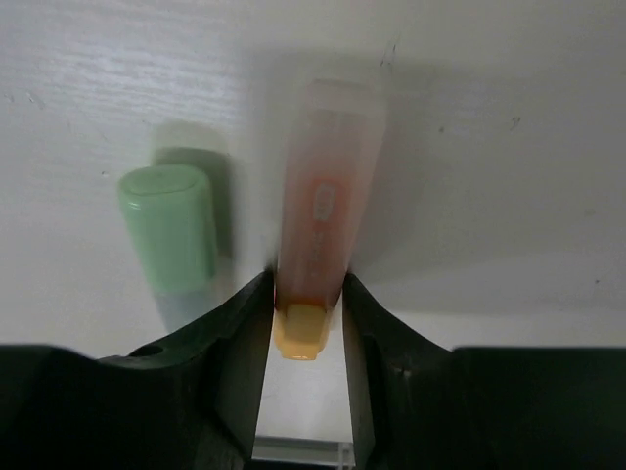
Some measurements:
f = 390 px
How far does the point at (593, 142) lie from the point of view of this shot? (Unit: cm) Answer in JSON.
Answer:
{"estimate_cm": 10}
camera to the point at (410, 331) longer than camera to the point at (608, 293)? Answer in JSON.
Answer:
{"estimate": false}
camera to the point at (89, 76) distance pls
(Unit: cm) Answer in JSON.
Answer:
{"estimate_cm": 9}
Which is the more distant of the point at (324, 426) and the point at (396, 336)? Answer in JSON.
Answer:
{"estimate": "point at (324, 426)"}
What distance is the point at (233, 23) from the camera at? (Unit: cm) Answer in JSON.
Answer:
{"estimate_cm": 8}
Distance, the point at (233, 23) to the point at (593, 142)? (Unit: cm) Answer in JSON.
Answer:
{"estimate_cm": 9}
